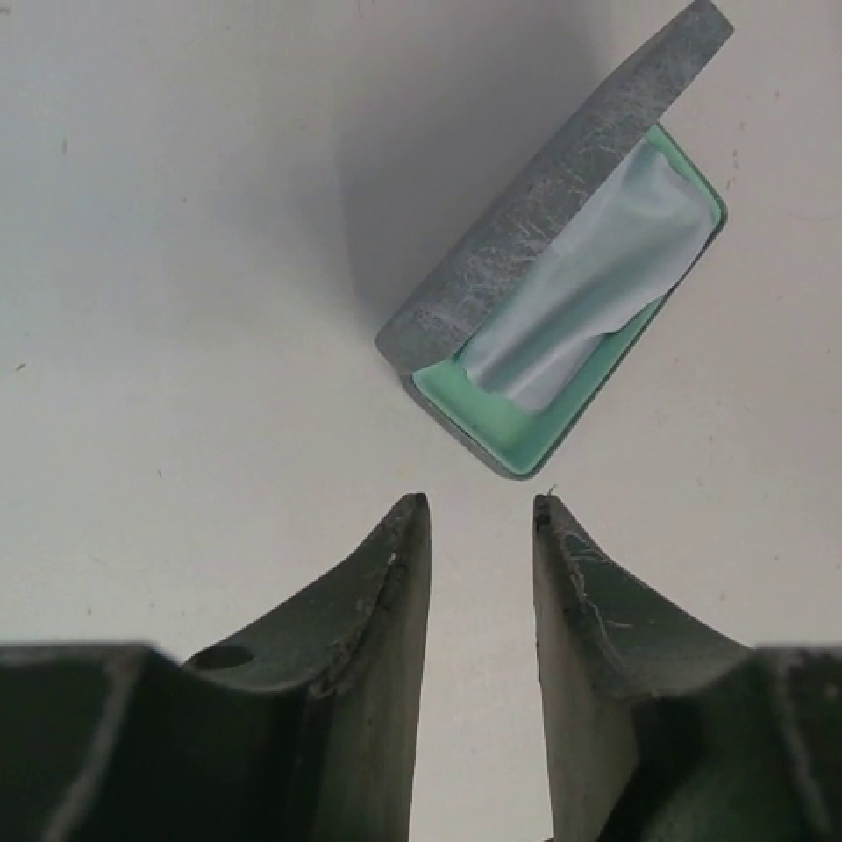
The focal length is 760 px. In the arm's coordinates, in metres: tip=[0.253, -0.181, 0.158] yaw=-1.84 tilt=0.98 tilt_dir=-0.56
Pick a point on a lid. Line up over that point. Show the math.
Lid: at (486, 264)
Spot straight below the gripper: (330, 485)
Gap right in the image ≈ 0.031 m
Gap up in the image ≈ 0.069 m
Image right, in the arm's axes = (cos(yaw), sin(yaw)) = (cos(-1.84), sin(-1.84)) = (-0.266, -0.964)
Image up, in the arm's axes = (-sin(yaw), cos(yaw)) = (0.964, -0.266)
Move = gap right * image right + gap up * image up = 0.031 * (-0.266, -0.964) + 0.069 * (0.964, -0.266) = (0.058, -0.048) m
Goal = tip + move = (0.253, -0.181) + (0.058, -0.048) = (0.311, -0.229) m
Length of the move = sqrt(0.058^2 + (-0.048)^2) = 0.075 m
Lined up before moving (within 0.02 m)? 0.075 >= 0.02, so no
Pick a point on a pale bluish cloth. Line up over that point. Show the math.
Pale bluish cloth: at (621, 255)
Spot straight below the gripper: (330, 485)
Gap right in the image ≈ 0.127 m
Gap up in the image ≈ 0.099 m
Image right, in the arm's axes = (cos(yaw), sin(yaw)) = (cos(-1.84), sin(-1.84)) = (-0.266, -0.964)
Image up, in the arm's axes = (-sin(yaw), cos(yaw)) = (0.964, -0.266)
Move = gap right * image right + gap up * image up = 0.127 * (-0.266, -0.964) + 0.099 * (0.964, -0.266) = (0.062, -0.149) m
Goal = tip + move = (0.253, -0.181) + (0.062, -0.149) = (0.315, -0.330) m
Length of the move = sqrt(0.062^2 + (-0.149)^2) = 0.161 m
Lined up before moving (within 0.02 m)? 0.161 >= 0.02, so no
